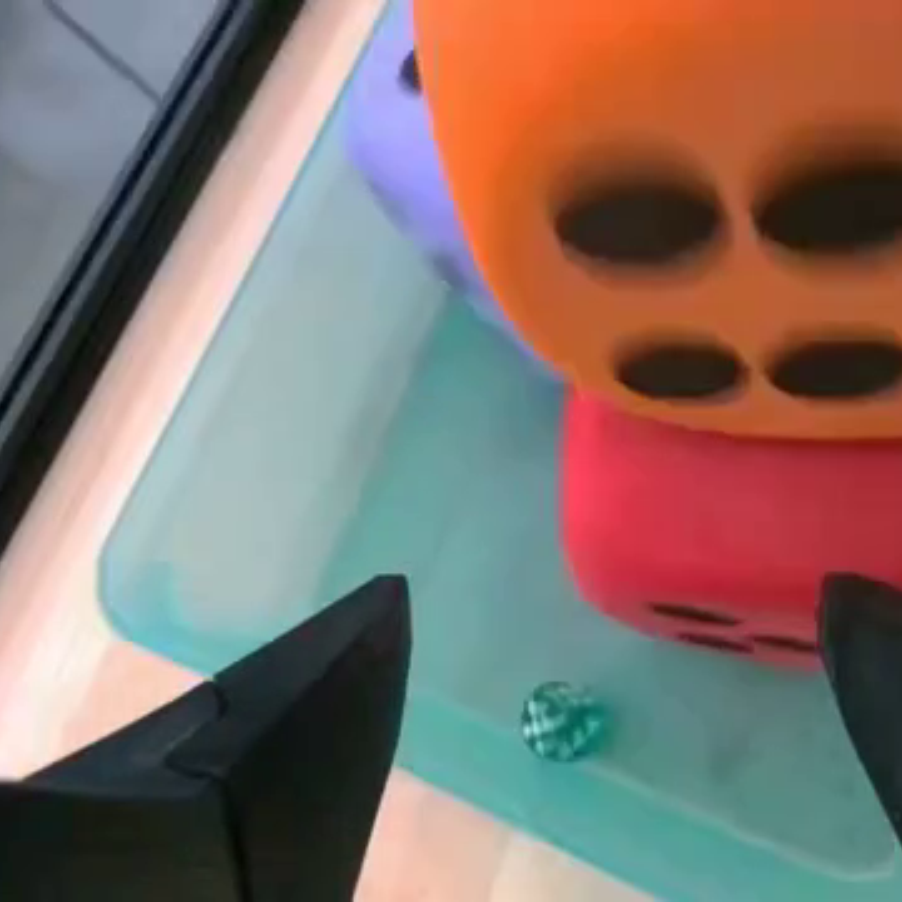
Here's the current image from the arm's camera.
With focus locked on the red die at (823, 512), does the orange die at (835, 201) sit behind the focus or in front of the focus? In front of the focus
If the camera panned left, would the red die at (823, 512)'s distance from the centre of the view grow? Yes
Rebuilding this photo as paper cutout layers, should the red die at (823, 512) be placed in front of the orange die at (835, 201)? No
